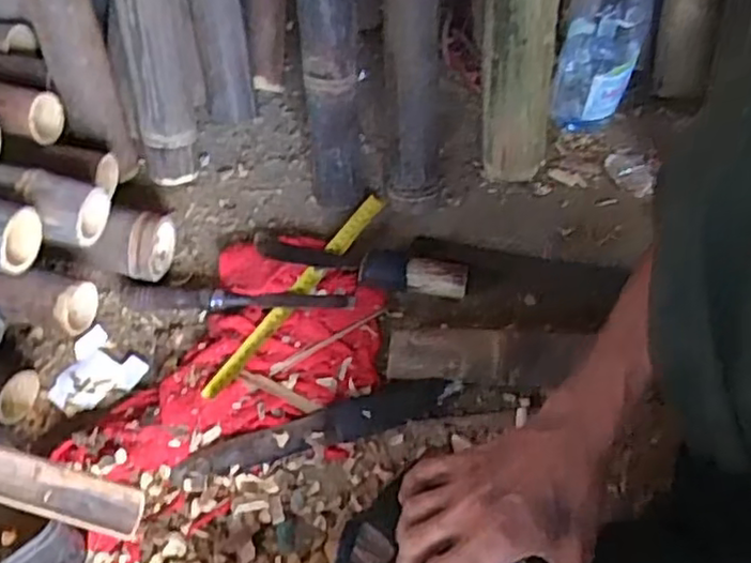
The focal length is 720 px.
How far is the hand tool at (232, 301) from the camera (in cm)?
74.8
